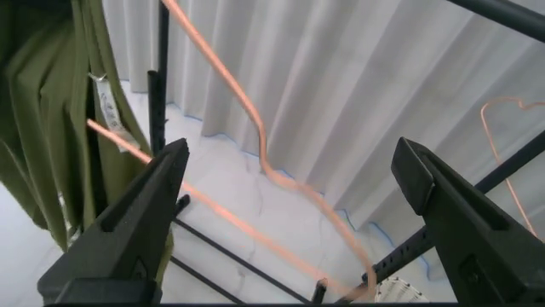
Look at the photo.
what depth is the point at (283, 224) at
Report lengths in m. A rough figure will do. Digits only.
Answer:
1.4
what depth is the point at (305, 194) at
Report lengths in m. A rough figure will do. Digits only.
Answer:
1.5
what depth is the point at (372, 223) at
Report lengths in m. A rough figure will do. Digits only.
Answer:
1.5
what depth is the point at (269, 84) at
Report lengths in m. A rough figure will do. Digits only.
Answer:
1.3
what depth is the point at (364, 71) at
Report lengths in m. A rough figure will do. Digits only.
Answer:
1.1
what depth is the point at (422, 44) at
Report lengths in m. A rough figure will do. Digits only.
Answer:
0.9
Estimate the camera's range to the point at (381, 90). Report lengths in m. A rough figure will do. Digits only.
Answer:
1.1
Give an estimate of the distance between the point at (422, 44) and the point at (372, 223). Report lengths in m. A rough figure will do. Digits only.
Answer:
0.9
